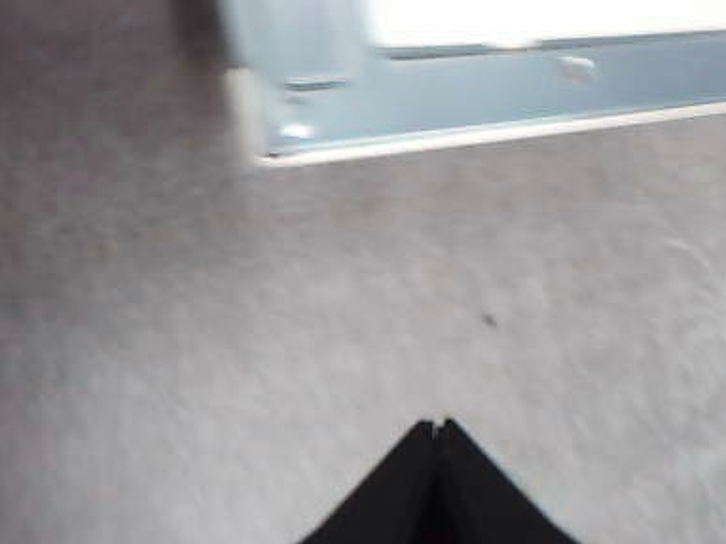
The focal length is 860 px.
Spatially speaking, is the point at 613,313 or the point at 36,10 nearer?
the point at 36,10

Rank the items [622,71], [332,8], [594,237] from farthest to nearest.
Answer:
1. [594,237]
2. [622,71]
3. [332,8]

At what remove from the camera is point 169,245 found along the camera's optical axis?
20.5 centimetres

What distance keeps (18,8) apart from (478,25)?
0.327 ft

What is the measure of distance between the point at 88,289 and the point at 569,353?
14.0 centimetres

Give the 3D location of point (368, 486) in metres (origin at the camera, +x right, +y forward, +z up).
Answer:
(0.001, 0.107, -0.027)

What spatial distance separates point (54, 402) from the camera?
0.633 feet

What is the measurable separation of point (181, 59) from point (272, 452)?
9.7 cm

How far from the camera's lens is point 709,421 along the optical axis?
28.7 cm

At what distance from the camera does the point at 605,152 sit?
268 mm

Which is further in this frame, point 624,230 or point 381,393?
point 624,230

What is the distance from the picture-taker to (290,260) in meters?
0.219

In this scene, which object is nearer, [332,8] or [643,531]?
[332,8]

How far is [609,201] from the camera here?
268mm

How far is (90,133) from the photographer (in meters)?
0.198

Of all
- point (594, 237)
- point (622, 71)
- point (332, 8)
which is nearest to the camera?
point (332, 8)

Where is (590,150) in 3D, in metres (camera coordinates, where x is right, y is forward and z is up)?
(0.071, 0.265, 0.038)

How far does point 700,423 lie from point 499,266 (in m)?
0.099

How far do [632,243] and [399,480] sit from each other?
0.187 metres

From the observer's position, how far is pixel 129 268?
201mm

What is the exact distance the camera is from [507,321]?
0.815ft

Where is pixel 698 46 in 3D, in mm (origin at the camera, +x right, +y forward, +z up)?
(90, 224, 60)
